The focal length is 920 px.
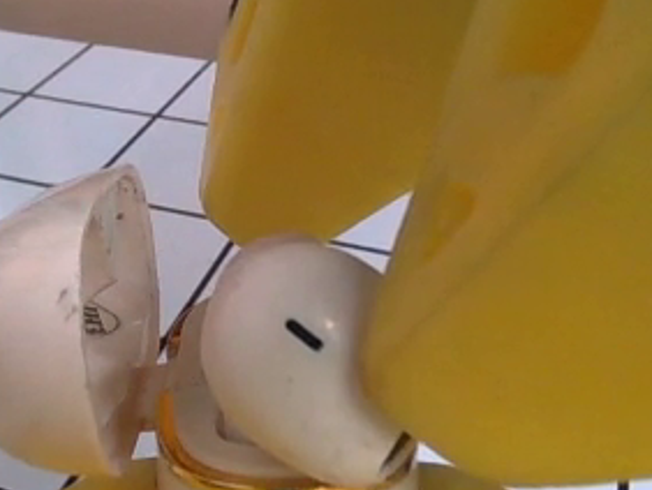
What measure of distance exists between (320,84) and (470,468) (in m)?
0.067

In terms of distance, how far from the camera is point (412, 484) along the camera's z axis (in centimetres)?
7.5

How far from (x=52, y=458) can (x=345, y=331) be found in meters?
0.030

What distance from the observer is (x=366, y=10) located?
0.396 ft

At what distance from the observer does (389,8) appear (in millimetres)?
122

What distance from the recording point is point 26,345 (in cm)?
7.5

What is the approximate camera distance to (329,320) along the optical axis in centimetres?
6.7

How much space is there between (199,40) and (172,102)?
0.459 feet

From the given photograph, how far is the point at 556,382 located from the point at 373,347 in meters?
0.013

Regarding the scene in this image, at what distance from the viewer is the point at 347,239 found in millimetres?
488

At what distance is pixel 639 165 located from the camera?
44 mm

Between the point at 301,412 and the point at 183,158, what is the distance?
0.498 metres

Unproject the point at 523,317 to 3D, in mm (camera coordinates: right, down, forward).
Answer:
(11, 4, 54)

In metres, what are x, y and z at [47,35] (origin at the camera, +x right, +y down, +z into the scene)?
(-0.244, -0.183, 0.777)

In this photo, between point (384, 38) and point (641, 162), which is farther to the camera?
point (384, 38)

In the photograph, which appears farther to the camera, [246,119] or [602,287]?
[246,119]

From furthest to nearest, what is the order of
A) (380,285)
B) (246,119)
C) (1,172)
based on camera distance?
(1,172) → (246,119) → (380,285)

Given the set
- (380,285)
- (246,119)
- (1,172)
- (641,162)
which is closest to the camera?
(641,162)

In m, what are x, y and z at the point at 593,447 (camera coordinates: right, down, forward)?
(0.017, 0.013, 0.060)

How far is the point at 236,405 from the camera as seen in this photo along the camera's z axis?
0.069 m

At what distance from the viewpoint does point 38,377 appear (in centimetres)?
7.4

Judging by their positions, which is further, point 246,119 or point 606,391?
point 246,119
